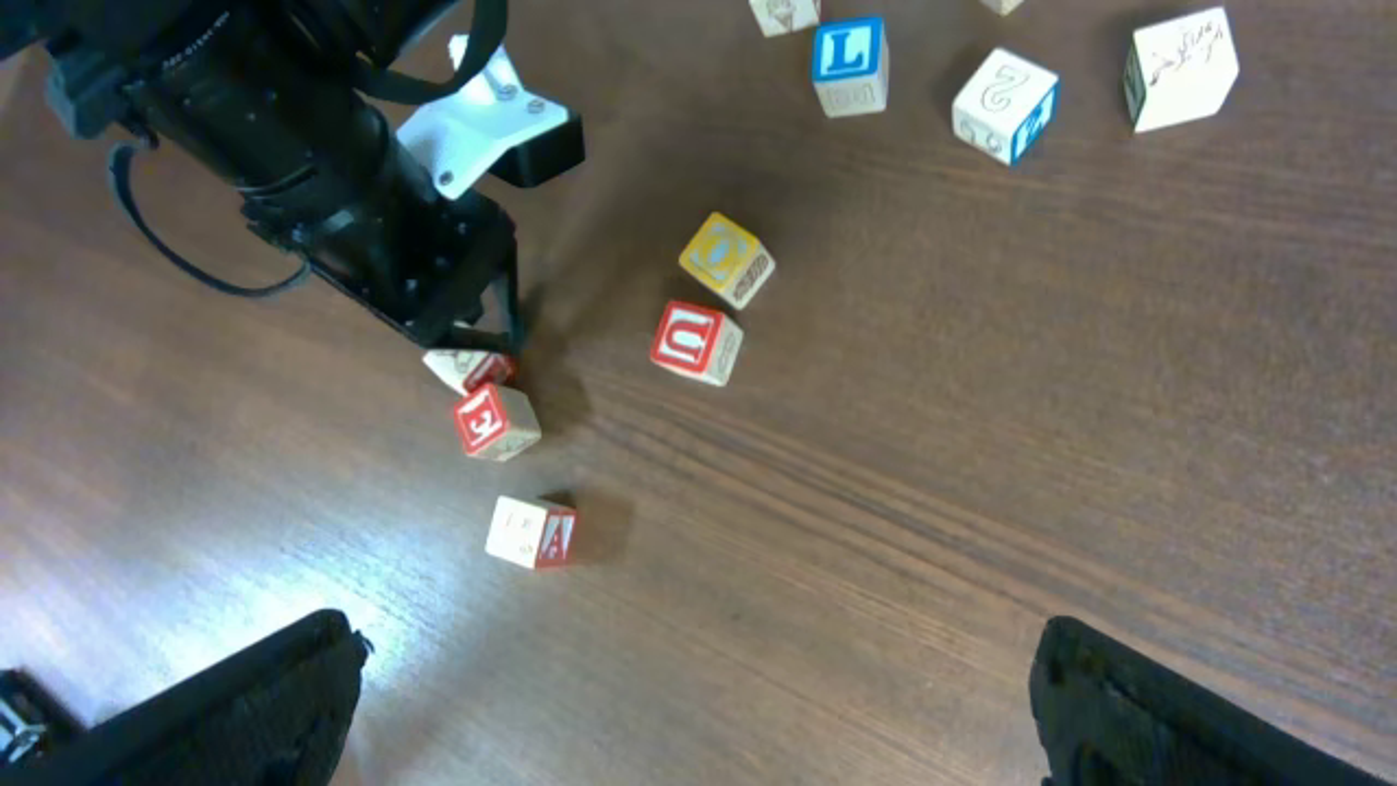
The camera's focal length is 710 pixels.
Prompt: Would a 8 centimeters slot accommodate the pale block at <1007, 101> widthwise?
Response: Yes.

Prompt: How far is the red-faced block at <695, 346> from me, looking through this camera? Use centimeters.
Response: Around 33.0 centimeters.

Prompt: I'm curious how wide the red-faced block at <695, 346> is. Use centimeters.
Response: Around 3.9 centimeters.

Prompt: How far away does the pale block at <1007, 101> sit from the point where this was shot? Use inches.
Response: Around 11.7 inches.

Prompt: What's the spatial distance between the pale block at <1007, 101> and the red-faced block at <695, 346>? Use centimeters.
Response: Around 16.9 centimeters.

